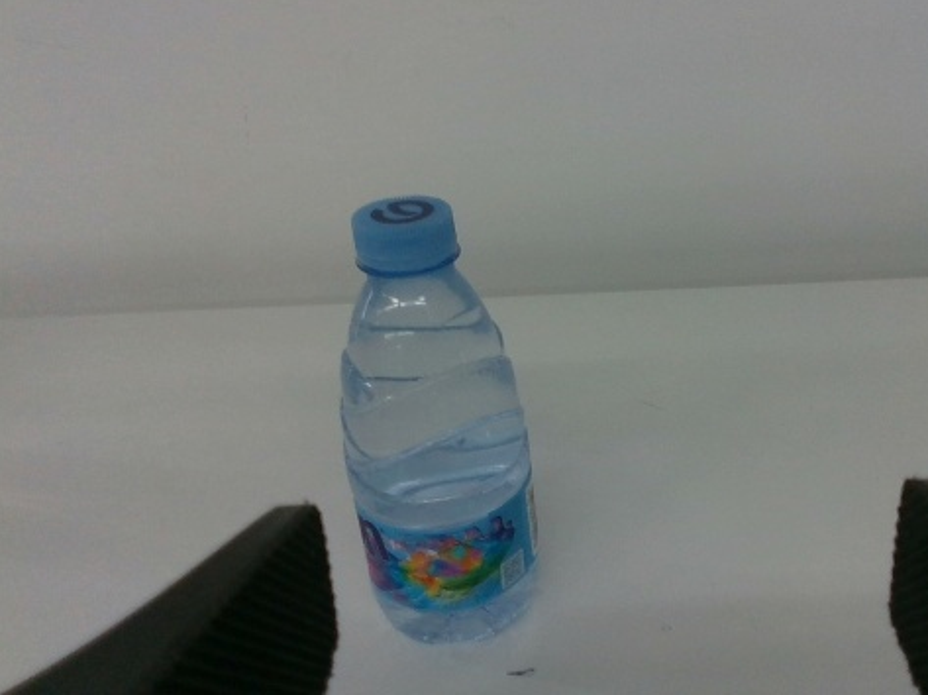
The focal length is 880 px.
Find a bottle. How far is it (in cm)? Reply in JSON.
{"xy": [438, 470], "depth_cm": 29.2}
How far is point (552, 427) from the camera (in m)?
0.453
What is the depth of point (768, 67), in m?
0.578
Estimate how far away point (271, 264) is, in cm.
63.9
